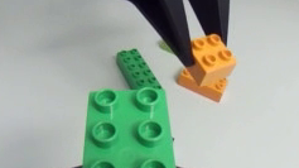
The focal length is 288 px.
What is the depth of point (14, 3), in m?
0.538
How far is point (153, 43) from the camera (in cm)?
46.2
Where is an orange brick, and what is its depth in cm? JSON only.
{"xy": [208, 62], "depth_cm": 20.3}
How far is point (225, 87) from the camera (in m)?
0.372
